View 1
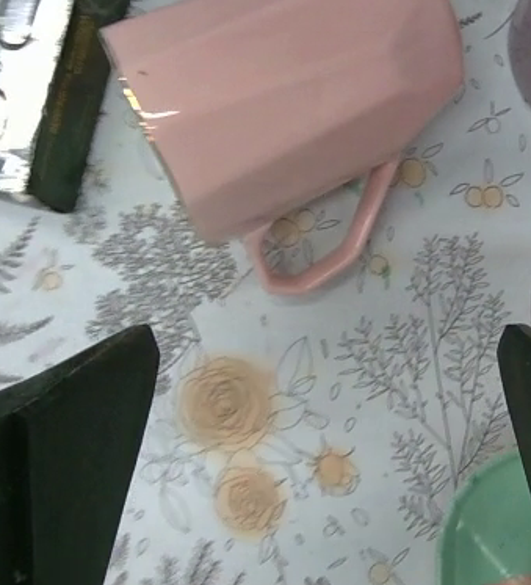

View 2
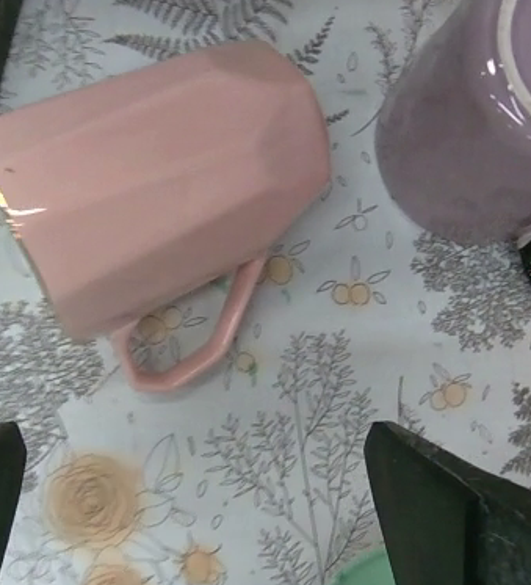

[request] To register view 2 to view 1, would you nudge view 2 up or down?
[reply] Up.
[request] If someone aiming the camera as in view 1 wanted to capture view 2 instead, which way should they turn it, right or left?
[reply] Right.
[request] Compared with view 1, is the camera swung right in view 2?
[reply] Yes.
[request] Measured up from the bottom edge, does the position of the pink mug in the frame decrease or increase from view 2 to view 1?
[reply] Increase.
